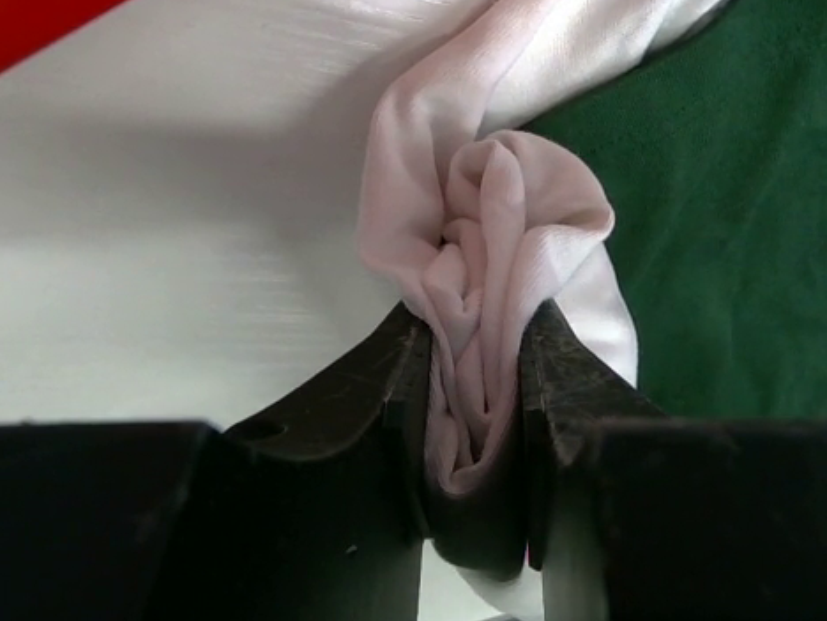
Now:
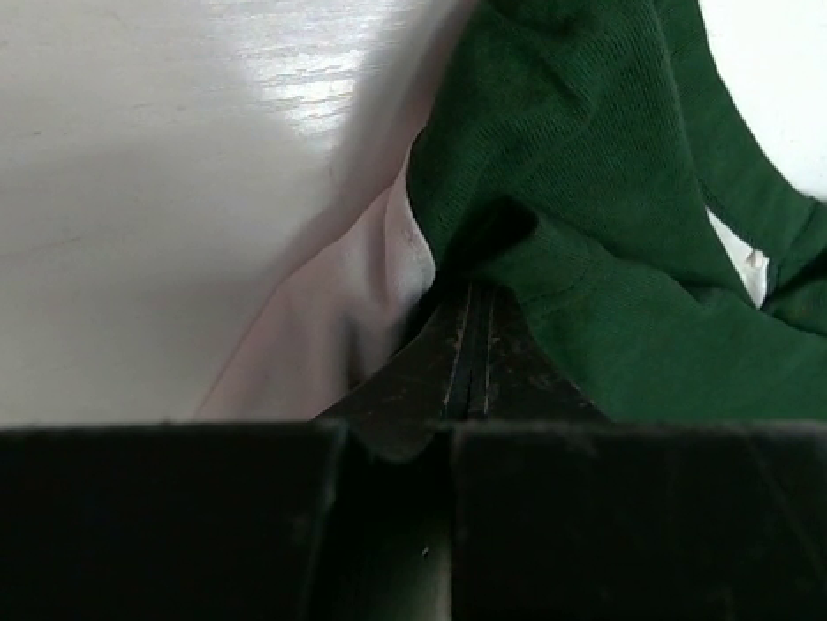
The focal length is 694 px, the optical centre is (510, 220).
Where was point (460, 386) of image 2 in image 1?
on the gripper
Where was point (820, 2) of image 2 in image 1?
out of view
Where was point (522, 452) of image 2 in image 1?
on the gripper
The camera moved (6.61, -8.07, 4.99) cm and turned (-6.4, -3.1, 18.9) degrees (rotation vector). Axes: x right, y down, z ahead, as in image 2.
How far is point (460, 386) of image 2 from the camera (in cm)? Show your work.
Same point in image 1: it moves with the camera, so can't triangulate
Estimated depth: about 8.9 cm
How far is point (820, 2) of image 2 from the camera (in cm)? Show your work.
Same point in image 1: out of view, so can't triangulate
Estimated depth: about 18.7 cm
